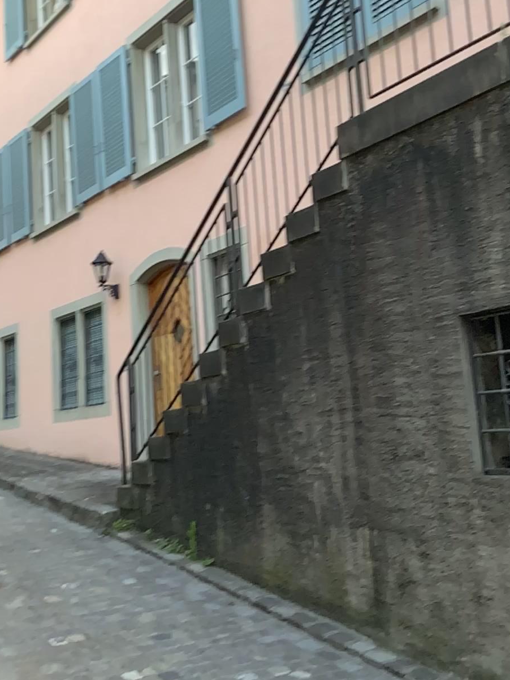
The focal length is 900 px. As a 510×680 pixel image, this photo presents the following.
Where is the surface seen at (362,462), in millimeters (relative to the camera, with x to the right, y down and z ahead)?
(567, 641, 4833)

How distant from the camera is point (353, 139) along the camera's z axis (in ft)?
15.8

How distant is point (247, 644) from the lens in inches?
185

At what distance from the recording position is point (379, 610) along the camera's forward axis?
4.74 meters

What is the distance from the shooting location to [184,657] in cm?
449

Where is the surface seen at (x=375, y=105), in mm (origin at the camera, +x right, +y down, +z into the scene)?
(634, -1234, 4692)

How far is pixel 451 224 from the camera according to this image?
13.9 feet

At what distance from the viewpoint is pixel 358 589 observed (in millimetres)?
4872

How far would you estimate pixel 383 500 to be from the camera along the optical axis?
15.4 ft

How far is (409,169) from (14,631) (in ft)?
10.3

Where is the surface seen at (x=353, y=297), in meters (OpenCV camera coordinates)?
(0.53, -0.23, 4.87)

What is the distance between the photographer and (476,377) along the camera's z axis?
4.29 meters

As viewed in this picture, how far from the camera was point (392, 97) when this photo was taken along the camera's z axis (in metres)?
4.61
